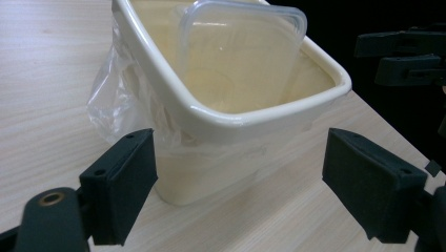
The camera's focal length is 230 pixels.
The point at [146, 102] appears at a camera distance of 16.3 cm.
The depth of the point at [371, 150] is 7.6 cm.
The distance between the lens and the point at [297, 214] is 27.4 cm.
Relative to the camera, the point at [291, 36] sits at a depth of 20.1 cm.
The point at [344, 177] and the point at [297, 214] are 21.3 cm apart.
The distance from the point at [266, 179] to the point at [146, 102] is 18.7 cm.
